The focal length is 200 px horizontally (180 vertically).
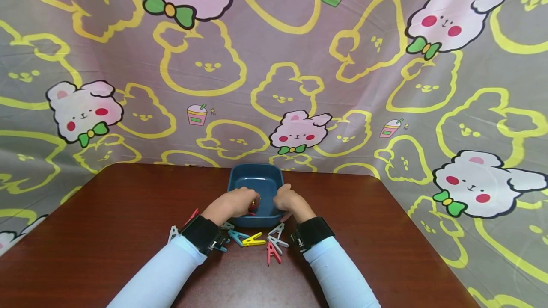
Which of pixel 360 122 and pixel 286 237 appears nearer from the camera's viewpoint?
pixel 286 237

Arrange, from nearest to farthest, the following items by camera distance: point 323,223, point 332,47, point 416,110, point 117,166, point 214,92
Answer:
point 323,223 → point 332,47 → point 214,92 → point 416,110 → point 117,166

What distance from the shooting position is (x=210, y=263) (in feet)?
1.48

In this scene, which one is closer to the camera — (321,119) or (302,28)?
(302,28)

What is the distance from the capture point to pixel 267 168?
0.68 meters

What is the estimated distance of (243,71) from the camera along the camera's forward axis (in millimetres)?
511

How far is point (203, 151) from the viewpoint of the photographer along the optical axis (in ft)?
2.26

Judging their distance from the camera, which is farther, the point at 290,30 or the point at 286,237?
the point at 286,237

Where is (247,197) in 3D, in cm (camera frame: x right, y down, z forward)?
(-6.5, 11.5, 48.4)

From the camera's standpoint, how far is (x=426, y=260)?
0.51m

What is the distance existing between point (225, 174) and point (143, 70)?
0.42 metres

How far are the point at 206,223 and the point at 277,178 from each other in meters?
0.34

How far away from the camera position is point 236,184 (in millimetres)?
680

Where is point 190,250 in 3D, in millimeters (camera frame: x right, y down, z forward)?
(-153, 194, 366)

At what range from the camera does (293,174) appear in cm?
78.2

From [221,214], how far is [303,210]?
0.18 metres

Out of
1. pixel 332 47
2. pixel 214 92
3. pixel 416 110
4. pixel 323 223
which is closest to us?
pixel 323 223

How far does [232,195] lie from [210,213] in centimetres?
7.4

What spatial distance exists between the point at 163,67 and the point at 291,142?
42.3 cm

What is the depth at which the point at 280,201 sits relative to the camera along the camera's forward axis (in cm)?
49.1

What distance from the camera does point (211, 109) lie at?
1.912ft

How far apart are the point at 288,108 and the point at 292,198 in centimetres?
28.8

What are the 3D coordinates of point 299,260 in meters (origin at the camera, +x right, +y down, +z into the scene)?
(0.058, 0.276, 0.472)
